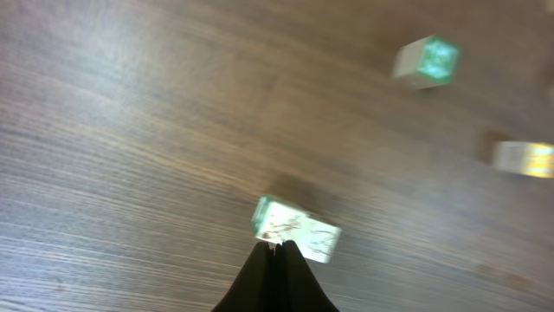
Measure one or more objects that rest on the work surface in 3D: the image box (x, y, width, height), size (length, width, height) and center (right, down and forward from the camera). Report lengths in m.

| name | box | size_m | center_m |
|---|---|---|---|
| green and white box | [393, 36, 68, 53] | [0.036, 0.035, 0.030] | [0.122, -0.076, 0.232] |

